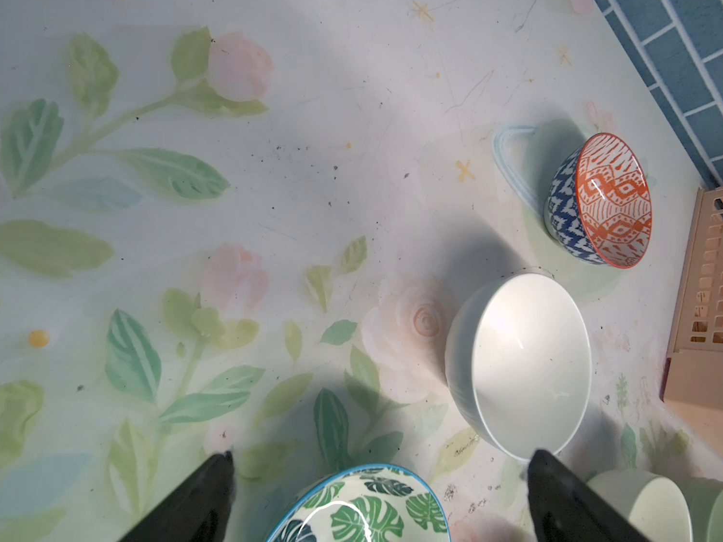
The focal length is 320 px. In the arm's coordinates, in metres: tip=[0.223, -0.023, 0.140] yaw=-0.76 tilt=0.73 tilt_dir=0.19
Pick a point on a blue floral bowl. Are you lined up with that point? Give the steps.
Blue floral bowl: pixel (375, 502)
Spot straight below the gripper: (285, 375)
Offset right in the image ≈ 0.058 m
Offset up in the image ≈ -0.080 m
Image right, in the arm's axes = (cos(yaw), sin(yaw)) = (cos(-0.76), sin(-0.76)) = (0.725, -0.689)
Image up, in the arm's axes = (-sin(yaw), cos(yaw)) = (0.689, 0.725)
Move = offset right × image right + offset up × image up = 0.058 × (0.725, -0.689) + (-0.080) × (0.689, 0.725) = (-0.013, -0.098) m
New position = tip + move = (0.223, -0.023) + (-0.013, -0.098) = (0.210, -0.121) m
Distance to move = √((-0.013)² + (-0.098)²) = 0.099 m
Lined up (within 0.02 m)? 0.099 ≥ 0.02, so no
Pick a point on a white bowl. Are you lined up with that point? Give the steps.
White bowl: pixel (516, 355)
Spot straight below the gripper: (285, 375)
Offset right in the image ≈ 0.192 m
Offset up in the image ≈ 0.001 m
Image right, in the arm's axes = (cos(yaw), sin(yaw)) = (cos(-0.76), sin(-0.76)) = (0.725, -0.689)
Image up, in the arm's axes = (-sin(yaw), cos(yaw)) = (0.689, 0.725)
Move = offset right × image right + offset up × image up = 0.192 × (0.725, -0.689) + 0.001 × (0.689, 0.725) = (0.140, -0.132) m
New position = tip + move = (0.223, -0.023) + (0.140, -0.132) = (0.363, -0.155) m
Distance to move = √(0.140² + (-0.132)²) = 0.192 m
Lined up (within 0.02 m)? 0.192 ≥ 0.02, so no
